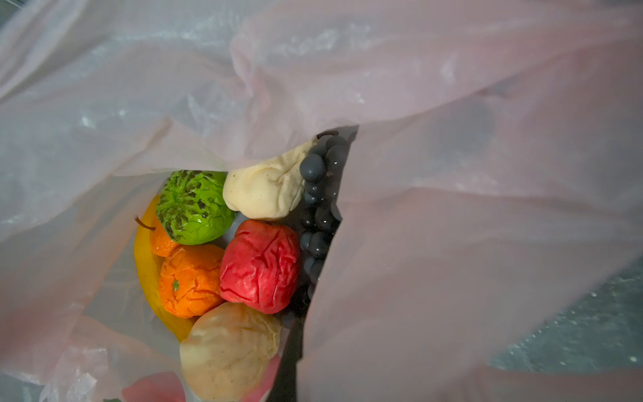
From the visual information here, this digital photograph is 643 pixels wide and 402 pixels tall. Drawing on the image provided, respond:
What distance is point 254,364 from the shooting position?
186 mm

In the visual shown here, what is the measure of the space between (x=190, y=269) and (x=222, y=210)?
0.193 feet

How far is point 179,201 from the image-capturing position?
0.646 ft

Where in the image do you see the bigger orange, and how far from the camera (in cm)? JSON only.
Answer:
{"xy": [189, 280], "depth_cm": 20.1}

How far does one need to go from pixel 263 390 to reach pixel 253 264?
0.350ft

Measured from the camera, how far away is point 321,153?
0.487 ft

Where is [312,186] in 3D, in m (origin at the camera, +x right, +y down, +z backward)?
(0.004, -0.010, -0.160)

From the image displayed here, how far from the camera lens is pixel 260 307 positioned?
0.171m

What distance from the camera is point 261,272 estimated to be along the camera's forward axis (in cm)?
15.9

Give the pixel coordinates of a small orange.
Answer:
[161, 240]

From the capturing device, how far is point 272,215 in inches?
7.01

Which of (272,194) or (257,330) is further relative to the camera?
(257,330)

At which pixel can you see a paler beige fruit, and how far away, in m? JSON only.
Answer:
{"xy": [265, 191], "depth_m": 0.167}

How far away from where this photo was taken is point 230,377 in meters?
0.178

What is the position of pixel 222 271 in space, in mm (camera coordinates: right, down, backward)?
(-66, 51, -176)

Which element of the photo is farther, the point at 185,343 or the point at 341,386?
the point at 185,343

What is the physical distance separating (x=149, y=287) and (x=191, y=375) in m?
0.101

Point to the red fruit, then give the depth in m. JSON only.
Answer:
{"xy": [260, 266], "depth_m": 0.160}

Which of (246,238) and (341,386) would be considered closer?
(341,386)

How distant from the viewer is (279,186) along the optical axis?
16.9 centimetres

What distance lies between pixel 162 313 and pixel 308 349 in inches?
8.74
